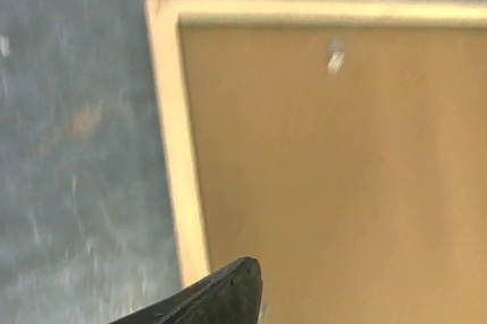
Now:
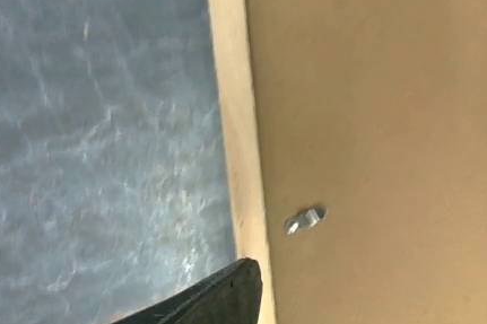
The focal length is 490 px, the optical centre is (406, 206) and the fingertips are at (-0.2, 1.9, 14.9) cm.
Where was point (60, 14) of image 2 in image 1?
[54, 173]
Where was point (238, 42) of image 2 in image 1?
[189, 179]
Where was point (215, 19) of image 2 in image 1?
[175, 165]
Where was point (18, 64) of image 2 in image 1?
[17, 214]
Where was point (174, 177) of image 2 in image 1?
[142, 292]
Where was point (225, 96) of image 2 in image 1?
[180, 221]
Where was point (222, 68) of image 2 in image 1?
[176, 200]
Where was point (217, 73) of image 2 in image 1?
[173, 204]
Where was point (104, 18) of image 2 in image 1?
[89, 173]
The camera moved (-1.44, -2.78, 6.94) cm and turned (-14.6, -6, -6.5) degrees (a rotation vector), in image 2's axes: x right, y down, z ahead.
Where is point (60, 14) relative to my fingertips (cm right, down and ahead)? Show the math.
In image 1: (54, 173)
Lens distortion: small
Corrected for the turn = (54, 173) rotated by (14.6, 6, 6.5) degrees = (122, 12)
Shift in x = 122 − 60 = 62 px
Pixels from centre = 122 − 406 = -284 px
Depth = (focal length × move right − pixels from centre × move ahead) ÷ shift = (490 × (-1.44) − (-284) × 6.94) ÷ 62 = (-705.6 − (-1970.96)) ÷ 62 = 1265.36 ÷ 62 = 20.4 cm
Right of the camera ≈ -14.7 cm
Down from the camera ≈ -8.1 cm
Offset = (right, down, depth) − fingertips = (-14.7, -8.1, 20.4) − (-0.2, 1.9, 14.9) = (-14.5, -10.0, 5.5) cm
If I closed now, would that point be between the fingertips? no
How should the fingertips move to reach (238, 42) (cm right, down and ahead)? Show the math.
In image 1: (189, 179)
Lens distortion: small, but there's too little parallax to triangulate reliably
Estimated depth ≈ 22.7 cm
Right of the camera = (x − centre x) × depth ÷ focal length = (238 − 406) × 22.7 ÷ 490 = -7.8 cm
Down from the camera = (y − centre y) × depth ÷ focal length = (42 − 206) × 22.7 ÷ 490 = -7.6 cm
Offset = (right, down, depth) − fingertips = (-7.8, -7.6, 22.7) − (-0.2, 1.9, 14.9) = (-7.6, -9.5, 7.8) cm
If I closed now, would that point be between the fingertips? no
